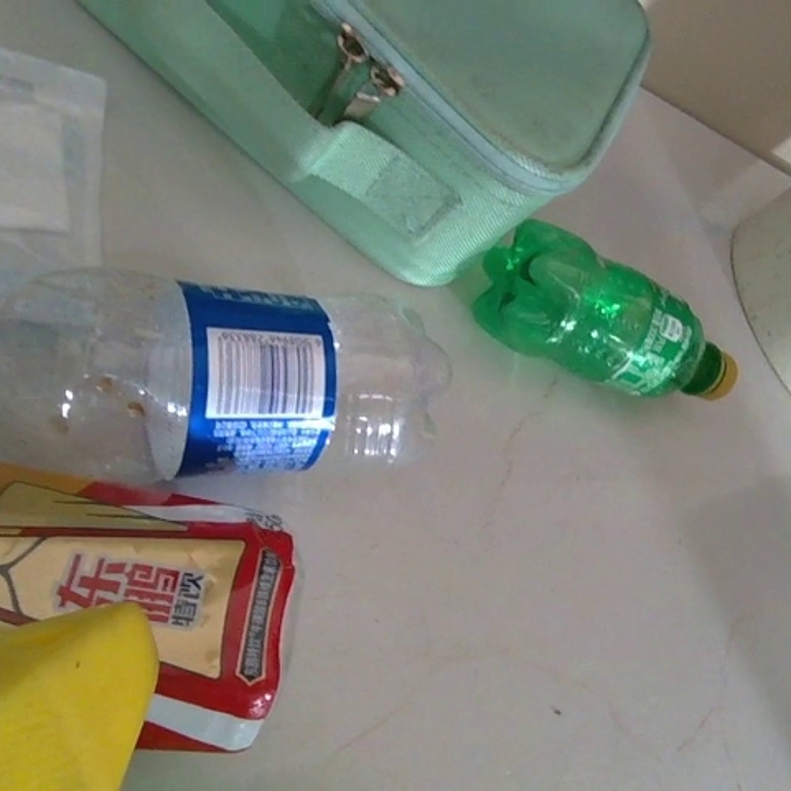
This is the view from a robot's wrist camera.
breadth of the green bottle near x=575, y=308: 6 centimeters
the red-and-cream packet near x=33, y=544 camera depth: 13 centimeters
3D dist the green bottle near x=575, y=308 to the red-and-cream packet near x=33, y=544: 22 centimeters
